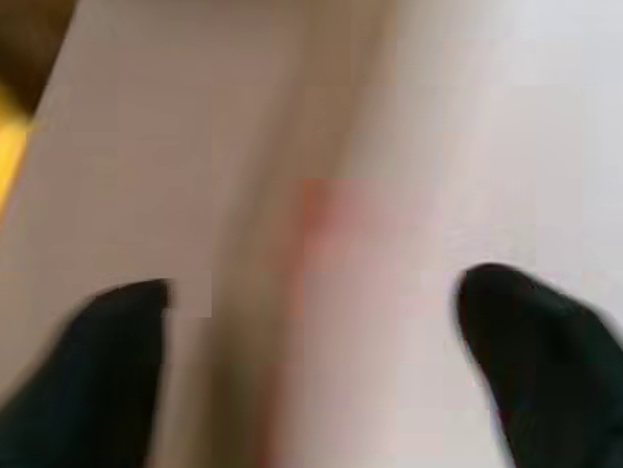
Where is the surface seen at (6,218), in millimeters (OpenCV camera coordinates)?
(-87, -5, 159)

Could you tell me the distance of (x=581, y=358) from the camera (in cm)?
6.9

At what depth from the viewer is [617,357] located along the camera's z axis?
68 mm

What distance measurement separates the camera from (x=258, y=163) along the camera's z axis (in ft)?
0.411

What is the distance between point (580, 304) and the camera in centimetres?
7.7

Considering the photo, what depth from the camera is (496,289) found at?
9.0 cm

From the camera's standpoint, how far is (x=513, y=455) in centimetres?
8.2

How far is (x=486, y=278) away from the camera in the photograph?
9.5cm

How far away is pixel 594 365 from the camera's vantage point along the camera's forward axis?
6.7 centimetres

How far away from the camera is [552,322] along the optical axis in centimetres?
7.5
